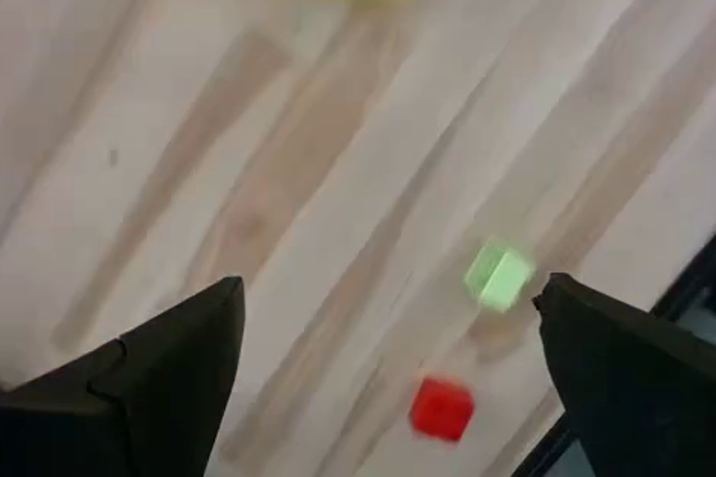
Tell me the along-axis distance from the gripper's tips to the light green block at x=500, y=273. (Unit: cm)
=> 15.7 cm
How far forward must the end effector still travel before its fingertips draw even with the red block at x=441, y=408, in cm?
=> 15.4 cm
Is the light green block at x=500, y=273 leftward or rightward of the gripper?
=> Right
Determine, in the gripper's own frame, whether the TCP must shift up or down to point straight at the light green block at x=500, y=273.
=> Down
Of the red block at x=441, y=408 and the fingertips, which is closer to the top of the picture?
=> The fingertips
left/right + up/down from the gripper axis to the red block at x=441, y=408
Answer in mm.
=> Right by 51 mm, down by 170 mm
